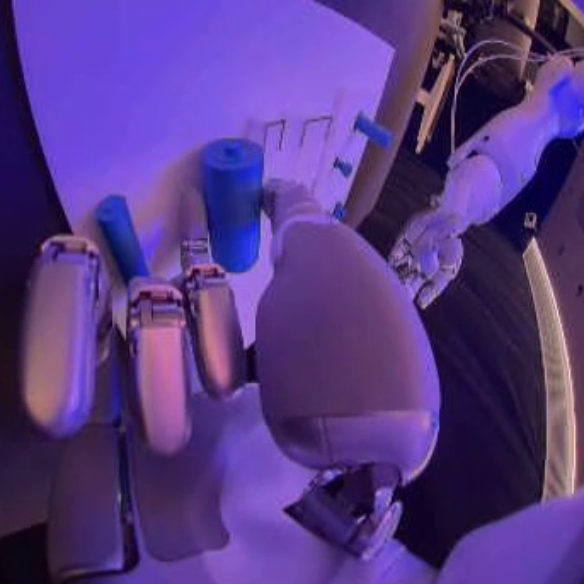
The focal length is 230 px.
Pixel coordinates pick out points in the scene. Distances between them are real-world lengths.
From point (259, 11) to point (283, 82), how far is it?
0.047 meters

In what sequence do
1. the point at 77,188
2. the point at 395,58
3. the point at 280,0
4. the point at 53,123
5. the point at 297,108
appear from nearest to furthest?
the point at 53,123 < the point at 77,188 < the point at 280,0 < the point at 297,108 < the point at 395,58

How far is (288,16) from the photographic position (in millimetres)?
101

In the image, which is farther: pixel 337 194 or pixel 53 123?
pixel 337 194

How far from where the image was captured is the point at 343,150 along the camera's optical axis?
0.266m

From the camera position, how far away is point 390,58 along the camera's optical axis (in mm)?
255

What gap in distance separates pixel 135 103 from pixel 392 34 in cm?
34.2

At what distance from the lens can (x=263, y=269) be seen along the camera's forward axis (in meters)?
0.253

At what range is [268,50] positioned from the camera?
0.105 meters

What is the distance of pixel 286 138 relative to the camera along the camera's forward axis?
0.148 metres

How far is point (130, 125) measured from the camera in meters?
0.070

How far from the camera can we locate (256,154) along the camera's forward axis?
0.108 metres

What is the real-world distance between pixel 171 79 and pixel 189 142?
3.0 cm

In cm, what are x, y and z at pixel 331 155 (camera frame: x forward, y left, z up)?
(24.1, -4.8, 12.1)

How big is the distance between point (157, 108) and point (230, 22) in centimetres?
5.3

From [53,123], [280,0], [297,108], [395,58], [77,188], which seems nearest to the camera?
[53,123]

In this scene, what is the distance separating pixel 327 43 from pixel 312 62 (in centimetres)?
2.4

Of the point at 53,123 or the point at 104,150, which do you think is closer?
the point at 53,123

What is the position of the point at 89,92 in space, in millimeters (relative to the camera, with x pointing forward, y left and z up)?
(48, 73, 59)

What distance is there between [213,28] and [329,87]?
13.2cm

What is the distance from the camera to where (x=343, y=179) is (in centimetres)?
31.8

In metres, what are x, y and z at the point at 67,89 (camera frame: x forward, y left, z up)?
(0.041, 0.078, 0.057)

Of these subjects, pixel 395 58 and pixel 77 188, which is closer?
pixel 77 188
